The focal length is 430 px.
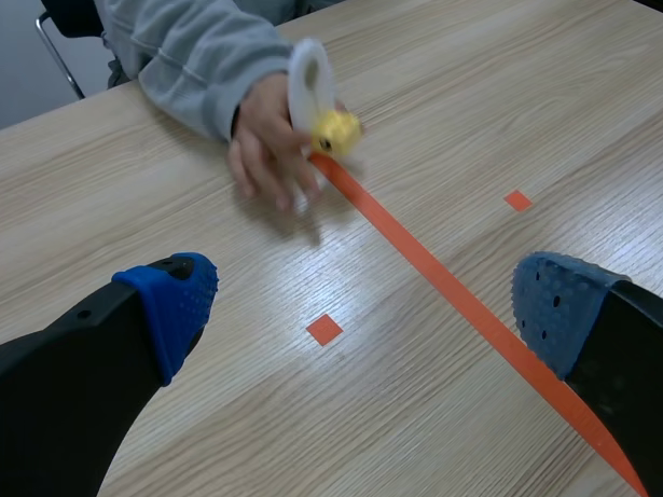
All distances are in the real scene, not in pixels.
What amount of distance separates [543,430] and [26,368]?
30.3 centimetres

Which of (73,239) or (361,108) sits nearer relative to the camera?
(73,239)

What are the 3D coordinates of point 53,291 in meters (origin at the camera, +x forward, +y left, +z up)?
(0.341, 0.227, -0.035)

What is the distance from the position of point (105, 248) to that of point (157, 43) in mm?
217

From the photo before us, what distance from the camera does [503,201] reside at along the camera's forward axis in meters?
0.387

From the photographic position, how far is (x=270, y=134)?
1.129ft

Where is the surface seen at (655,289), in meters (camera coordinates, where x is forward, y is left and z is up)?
(0.334, -0.259, -0.033)

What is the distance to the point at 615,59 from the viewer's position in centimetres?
50.3

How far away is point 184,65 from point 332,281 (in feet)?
0.849

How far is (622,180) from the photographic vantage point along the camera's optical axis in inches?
15.71

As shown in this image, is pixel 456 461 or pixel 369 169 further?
pixel 369 169

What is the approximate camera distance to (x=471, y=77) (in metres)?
0.489

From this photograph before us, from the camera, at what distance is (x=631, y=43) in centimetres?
52.0

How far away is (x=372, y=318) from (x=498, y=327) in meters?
0.095

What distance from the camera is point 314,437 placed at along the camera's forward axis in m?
0.278

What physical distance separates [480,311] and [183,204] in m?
0.274

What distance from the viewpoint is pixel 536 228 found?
1.215 ft

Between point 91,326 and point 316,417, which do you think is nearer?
point 91,326

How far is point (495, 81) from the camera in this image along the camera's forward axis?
48.4 centimetres

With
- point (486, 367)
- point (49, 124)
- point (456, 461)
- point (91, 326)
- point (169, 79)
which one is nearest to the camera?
point (91, 326)

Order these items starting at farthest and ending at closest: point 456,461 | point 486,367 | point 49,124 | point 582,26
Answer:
point 582,26
point 49,124
point 486,367
point 456,461

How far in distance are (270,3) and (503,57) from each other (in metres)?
0.329

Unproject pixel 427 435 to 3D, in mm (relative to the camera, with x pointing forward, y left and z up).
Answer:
(278, -64, -124)
